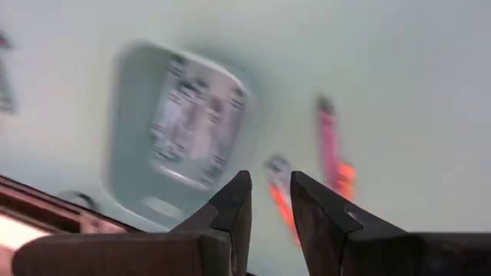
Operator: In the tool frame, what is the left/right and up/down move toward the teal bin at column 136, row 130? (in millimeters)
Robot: left 136 millimetres and down 31 millimetres
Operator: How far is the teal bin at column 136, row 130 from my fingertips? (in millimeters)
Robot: 220 millimetres
